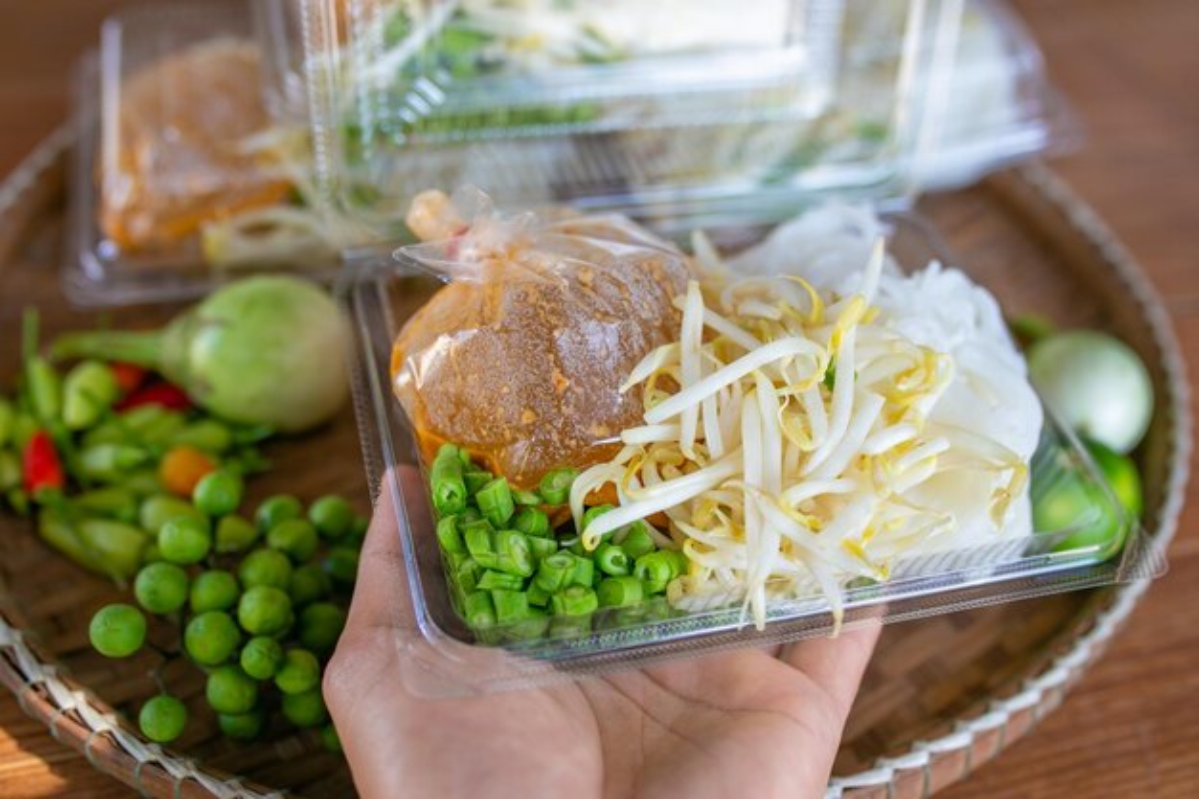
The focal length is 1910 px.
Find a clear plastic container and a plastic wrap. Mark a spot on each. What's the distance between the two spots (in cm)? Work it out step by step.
Clear plastic container: at (701, 629), depth ≈ 43.6 cm
Plastic wrap: at (531, 336), depth ≈ 44.4 cm
Difference in the image plane ≈ 7.8 cm
Depth difference = 44.4 − 43.6 = 0.8 cm
Distance = √(difference in the image plane² + depth difference²) = √(7.8² + 0.8²) = 7.8 cm
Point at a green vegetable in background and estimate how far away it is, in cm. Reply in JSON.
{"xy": [242, 353], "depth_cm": 53.4}
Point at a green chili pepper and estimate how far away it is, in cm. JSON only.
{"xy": [110, 460], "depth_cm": 52.3}
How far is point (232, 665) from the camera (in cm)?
46.8
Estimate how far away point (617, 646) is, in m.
0.43
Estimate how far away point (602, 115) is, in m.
0.60
